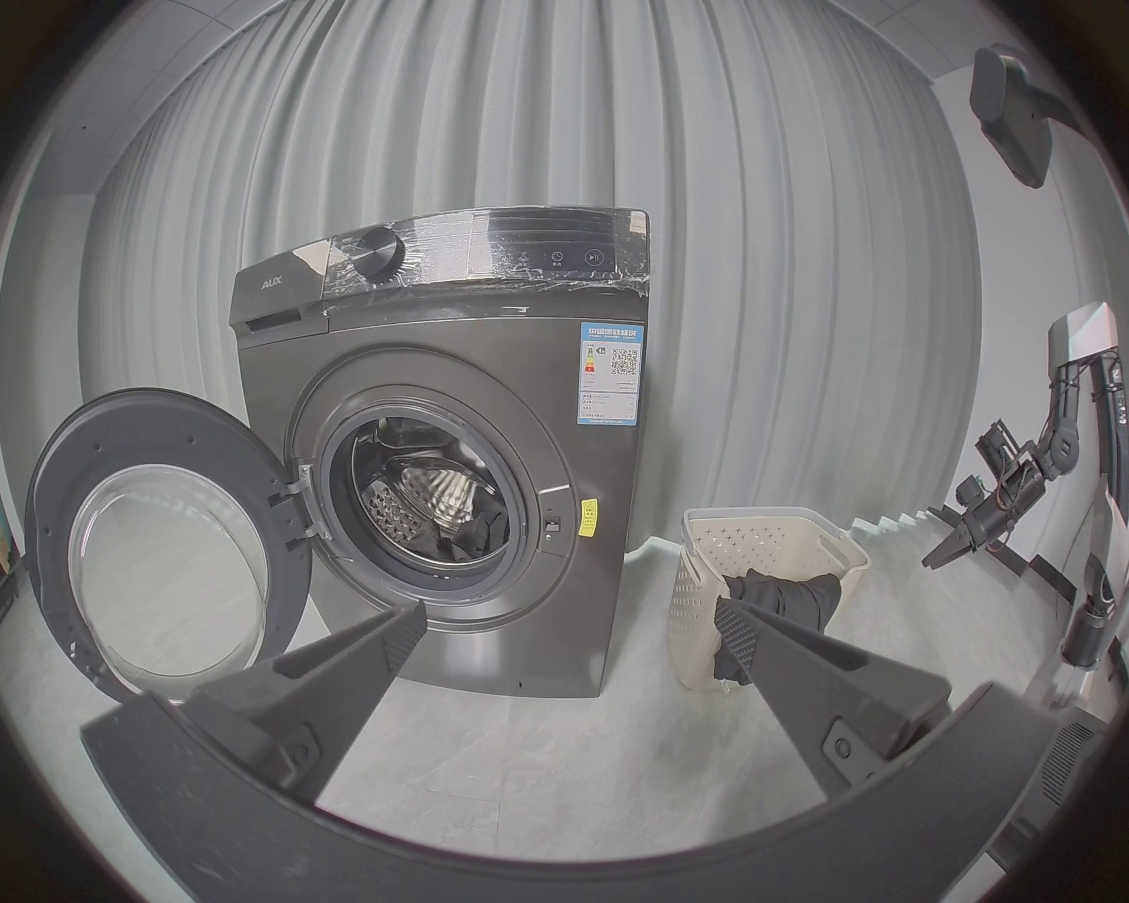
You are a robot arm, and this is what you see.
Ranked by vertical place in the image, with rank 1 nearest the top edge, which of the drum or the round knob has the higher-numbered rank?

the drum

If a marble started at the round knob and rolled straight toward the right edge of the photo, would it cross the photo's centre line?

yes

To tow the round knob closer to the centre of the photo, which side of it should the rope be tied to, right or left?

right

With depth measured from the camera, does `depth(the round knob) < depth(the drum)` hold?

yes

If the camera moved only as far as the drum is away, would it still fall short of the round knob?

no

